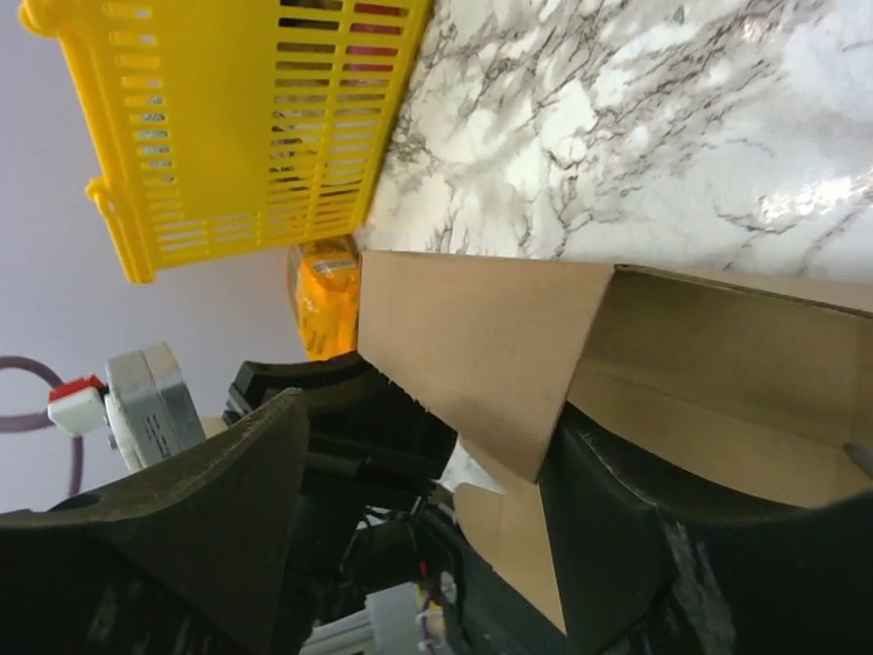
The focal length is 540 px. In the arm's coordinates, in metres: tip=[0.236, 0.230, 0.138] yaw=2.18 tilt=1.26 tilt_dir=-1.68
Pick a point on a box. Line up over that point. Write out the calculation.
Box: pixel (734, 375)
Going straight down, the gripper lands at: (723, 356)
Gap right in the image: about 0.005 m
Gap up in the image: about -0.006 m
Image right, in the arm's axes = (cos(yaw), sin(yaw)) = (cos(2.18), sin(2.18)) = (-0.572, 0.820)
Image up, in the arm's axes = (-sin(yaw), cos(yaw)) = (-0.820, -0.572)
Move = gap right * image right + gap up * image up = 0.005 * (-0.572, 0.820) + (-0.006) * (-0.820, -0.572) = (0.002, 0.008) m
Goal = tip + move = (0.236, 0.230) + (0.002, 0.008) = (0.238, 0.238) m
Length of the move = sqrt(0.002^2 + 0.008^2) = 0.008 m
Lined up already (within 0.02 m)? 0.008 < 0.02, so yes
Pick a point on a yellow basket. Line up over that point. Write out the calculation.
Yellow basket: pixel (240, 115)
Going straight down, the gripper lands at: (723, 356)
Gap right in the image: about -0.317 m
Gap up in the image: about 0.132 m
Image right, in the arm's axes = (cos(yaw), sin(yaw)) = (cos(2.18), sin(2.18)) = (-0.572, 0.820)
Image up, in the arm's axes = (-sin(yaw), cos(yaw)) = (-0.820, -0.572)
Move = gap right * image right + gap up * image up = -0.317 * (-0.572, 0.820) + 0.132 * (-0.820, -0.572) = (0.073, -0.335) m
Goal = tip + move = (0.236, 0.230) + (0.073, -0.335) = (0.309, -0.105) m
Length of the move = sqrt(0.073^2 + (-0.335)^2) = 0.343 m
Lined up already (within 0.02 m)? 0.343 >= 0.02, so no
